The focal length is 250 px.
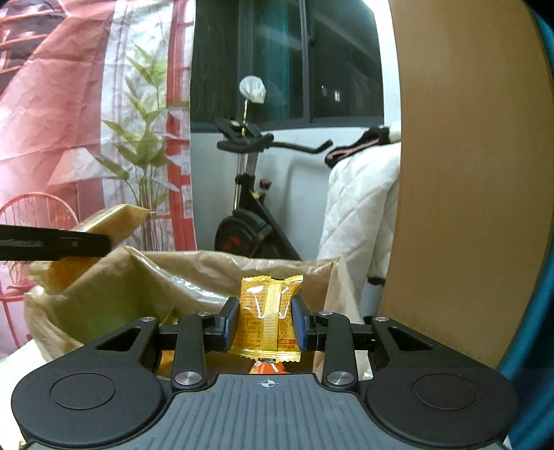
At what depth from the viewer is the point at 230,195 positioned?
1760 millimetres

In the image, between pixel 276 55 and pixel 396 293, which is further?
pixel 276 55

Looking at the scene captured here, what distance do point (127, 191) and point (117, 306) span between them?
2.605 feet

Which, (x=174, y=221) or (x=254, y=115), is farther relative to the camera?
(x=254, y=115)

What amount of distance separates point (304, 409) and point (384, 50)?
1389 millimetres

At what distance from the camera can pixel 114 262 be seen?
0.30m

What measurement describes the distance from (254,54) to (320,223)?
1480 millimetres

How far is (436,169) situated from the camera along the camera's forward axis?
38.4cm

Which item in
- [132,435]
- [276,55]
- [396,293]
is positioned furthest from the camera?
[276,55]

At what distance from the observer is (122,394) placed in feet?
0.15

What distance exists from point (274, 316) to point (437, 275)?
0.45 metres

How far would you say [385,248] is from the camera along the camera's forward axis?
2.161ft

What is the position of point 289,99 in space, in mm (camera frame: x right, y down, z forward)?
(158, -964, 1570)

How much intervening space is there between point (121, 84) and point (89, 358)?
1120 millimetres

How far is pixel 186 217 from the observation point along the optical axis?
115.9cm

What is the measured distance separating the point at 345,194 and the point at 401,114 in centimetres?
32.3

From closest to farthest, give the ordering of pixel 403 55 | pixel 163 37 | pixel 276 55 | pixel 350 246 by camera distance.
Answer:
pixel 403 55
pixel 350 246
pixel 163 37
pixel 276 55

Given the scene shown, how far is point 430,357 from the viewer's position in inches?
2.30

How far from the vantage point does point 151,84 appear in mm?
871

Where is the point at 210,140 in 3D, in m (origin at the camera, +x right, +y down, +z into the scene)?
(-0.357, -0.648, 1.552)

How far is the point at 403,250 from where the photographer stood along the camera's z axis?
46.4cm

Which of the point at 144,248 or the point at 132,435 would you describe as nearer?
the point at 132,435

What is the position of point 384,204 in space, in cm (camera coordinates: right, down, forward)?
(30.6, -9.8, 62.3)
